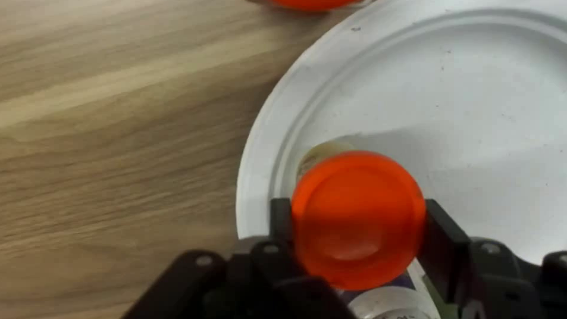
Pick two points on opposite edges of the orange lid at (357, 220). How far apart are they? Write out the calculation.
Actual span ≈ 4.8 cm
Edges: (292, 204), (422, 237)
Apparent span = √((422 - 292)² + (237 - 204)²) = 134 px
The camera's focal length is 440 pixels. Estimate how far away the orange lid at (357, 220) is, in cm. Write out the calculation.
Depth = focal length × actual span / apparent span = 440 × 4.8 / 134 = 15.8 cm
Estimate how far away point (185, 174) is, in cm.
23.7
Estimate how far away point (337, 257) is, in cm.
16.2
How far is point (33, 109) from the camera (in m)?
0.226
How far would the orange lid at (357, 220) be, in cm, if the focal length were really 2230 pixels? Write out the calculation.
Depth = focal length × actual span / apparent span = 2230 × 4.8 / 134 = 79.9 cm
